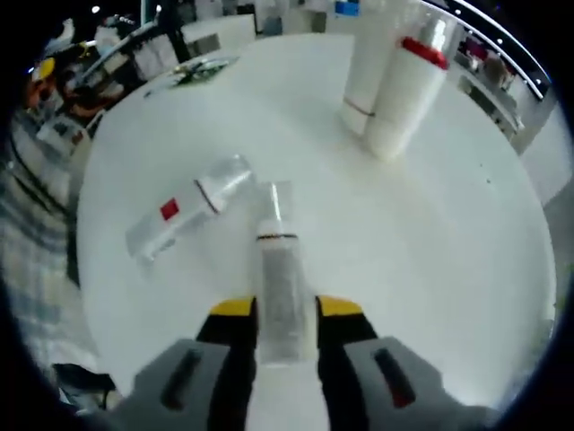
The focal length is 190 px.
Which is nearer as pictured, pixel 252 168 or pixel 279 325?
pixel 279 325

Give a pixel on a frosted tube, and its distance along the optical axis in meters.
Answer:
(280, 278), 0.099 meters

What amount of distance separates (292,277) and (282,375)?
80mm

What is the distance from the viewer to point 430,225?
141mm

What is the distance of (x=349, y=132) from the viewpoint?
187 mm

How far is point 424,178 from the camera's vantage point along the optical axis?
0.536ft

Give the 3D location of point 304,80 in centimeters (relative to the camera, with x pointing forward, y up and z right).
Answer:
(24.1, 21.1, 2.8)

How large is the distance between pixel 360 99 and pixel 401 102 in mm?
51

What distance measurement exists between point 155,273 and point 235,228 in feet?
0.274

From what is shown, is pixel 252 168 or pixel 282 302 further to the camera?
pixel 252 168

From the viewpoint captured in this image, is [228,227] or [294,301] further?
[228,227]

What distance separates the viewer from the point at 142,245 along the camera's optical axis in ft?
0.358

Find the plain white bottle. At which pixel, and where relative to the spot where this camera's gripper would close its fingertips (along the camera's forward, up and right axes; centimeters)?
[369, 63], offset (-1.9, 18.3, 5.9)

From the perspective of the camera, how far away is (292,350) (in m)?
0.085

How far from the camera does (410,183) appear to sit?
0.160 m

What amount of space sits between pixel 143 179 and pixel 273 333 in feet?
0.670

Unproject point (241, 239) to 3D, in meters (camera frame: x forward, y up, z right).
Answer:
(0.139, -0.019, -0.034)

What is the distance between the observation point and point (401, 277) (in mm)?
124

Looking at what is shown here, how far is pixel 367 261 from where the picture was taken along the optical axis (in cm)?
13.1
